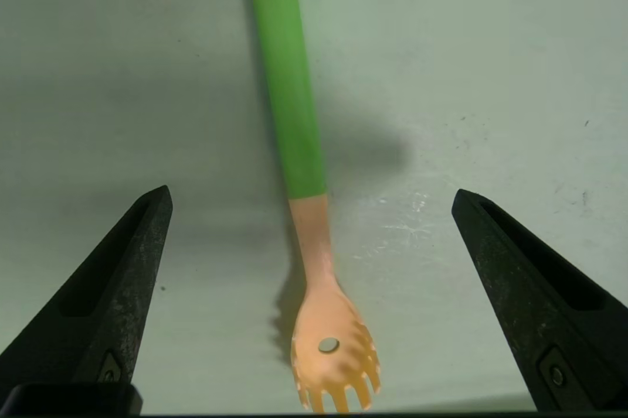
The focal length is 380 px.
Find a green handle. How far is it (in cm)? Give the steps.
Position in the image: (300, 163)
Edges: (270, 100), (311, 93)
Size in pixels = sqrt((311 - 270)^2 + (100 - 93)^2) = 42 px
Physical size ≈ 1.4 cm
Distance from the camera = focal length * physical size / size in pixels = 380 * 1.4 / 42 = 12.7 cm
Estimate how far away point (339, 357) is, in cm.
16.5
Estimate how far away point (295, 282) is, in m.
0.162
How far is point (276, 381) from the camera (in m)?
0.178
